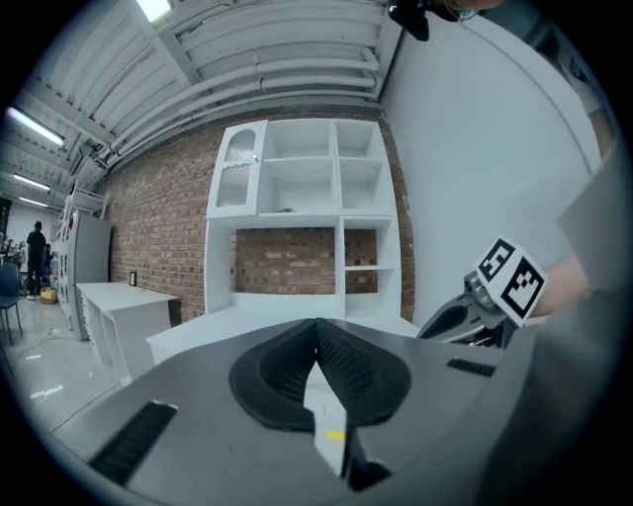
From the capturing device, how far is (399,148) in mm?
1066

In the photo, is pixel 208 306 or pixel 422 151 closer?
pixel 208 306

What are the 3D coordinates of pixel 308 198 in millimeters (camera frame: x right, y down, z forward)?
(-49, -349, 977)

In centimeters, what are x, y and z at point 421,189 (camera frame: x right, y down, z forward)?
(75.4, -42.8, 88.4)

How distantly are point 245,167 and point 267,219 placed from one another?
328mm

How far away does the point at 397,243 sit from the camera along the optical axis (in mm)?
698

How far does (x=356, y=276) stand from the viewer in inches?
39.13

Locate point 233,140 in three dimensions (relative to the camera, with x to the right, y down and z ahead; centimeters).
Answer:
(-51.7, -69.3, 75.4)

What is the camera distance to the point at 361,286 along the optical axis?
3.231ft

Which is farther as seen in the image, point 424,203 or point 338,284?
point 424,203

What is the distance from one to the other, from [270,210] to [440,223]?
3.515 feet

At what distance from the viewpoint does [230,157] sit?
74.2 cm

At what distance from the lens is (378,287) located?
2.897 ft

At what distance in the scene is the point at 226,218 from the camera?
2.401 feet

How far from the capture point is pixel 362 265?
3.267ft

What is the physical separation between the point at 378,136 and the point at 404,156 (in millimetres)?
430

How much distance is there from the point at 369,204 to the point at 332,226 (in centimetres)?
30.1

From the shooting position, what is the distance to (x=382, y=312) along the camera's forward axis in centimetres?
73.8

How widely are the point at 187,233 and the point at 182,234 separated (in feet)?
0.202

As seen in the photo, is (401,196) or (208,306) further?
(401,196)

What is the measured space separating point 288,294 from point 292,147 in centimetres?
108.8

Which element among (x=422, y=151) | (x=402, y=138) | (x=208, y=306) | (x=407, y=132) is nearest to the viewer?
(x=208, y=306)

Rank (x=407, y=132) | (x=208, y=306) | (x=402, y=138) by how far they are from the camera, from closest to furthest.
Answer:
(x=208, y=306)
(x=407, y=132)
(x=402, y=138)
